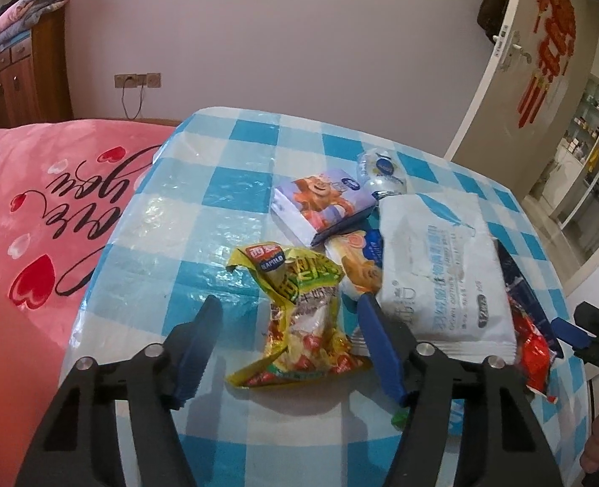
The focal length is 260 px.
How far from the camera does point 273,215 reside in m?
0.211

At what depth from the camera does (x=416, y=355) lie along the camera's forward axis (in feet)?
0.238

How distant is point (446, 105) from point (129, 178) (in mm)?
1479

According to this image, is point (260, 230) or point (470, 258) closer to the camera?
point (470, 258)

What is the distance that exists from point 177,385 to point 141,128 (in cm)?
56.3

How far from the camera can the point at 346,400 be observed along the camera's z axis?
0.132 metres

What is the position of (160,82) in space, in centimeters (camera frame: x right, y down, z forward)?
(-76.9, -89.4, 107.9)

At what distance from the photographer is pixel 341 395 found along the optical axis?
5.24 inches

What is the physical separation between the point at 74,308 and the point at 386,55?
1413 millimetres

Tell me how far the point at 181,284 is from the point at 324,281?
9.3 cm

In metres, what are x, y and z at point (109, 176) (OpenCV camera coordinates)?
(-0.315, -0.108, 0.333)

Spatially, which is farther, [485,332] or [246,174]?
[246,174]

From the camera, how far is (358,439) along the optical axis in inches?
4.57

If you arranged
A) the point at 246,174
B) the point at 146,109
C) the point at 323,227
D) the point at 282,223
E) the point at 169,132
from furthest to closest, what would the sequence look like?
the point at 146,109 > the point at 169,132 > the point at 246,174 > the point at 282,223 > the point at 323,227

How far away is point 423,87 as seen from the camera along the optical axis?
1.052 metres

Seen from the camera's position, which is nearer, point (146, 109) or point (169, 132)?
point (169, 132)

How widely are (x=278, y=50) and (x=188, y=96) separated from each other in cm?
56.0

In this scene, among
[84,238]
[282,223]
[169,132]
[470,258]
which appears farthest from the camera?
[169,132]

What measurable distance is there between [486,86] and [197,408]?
118.9cm

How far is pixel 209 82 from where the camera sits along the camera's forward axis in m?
1.107

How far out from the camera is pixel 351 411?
5.02 inches

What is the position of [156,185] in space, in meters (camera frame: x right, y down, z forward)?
(-0.126, -0.050, 0.201)

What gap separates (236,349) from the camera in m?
0.139
